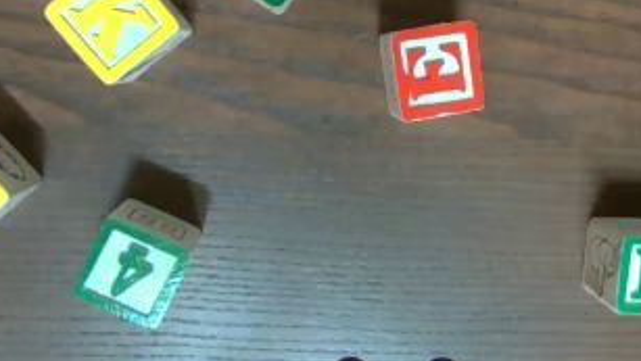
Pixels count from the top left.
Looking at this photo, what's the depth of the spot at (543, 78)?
approximately 10.1 in
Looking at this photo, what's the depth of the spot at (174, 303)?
approximately 10.4 in
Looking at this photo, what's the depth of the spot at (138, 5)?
approximately 8.5 in
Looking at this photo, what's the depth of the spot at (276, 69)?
approximately 9.9 in
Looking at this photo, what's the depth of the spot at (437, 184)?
approximately 10.3 in
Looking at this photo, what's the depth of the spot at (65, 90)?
approximately 9.8 in
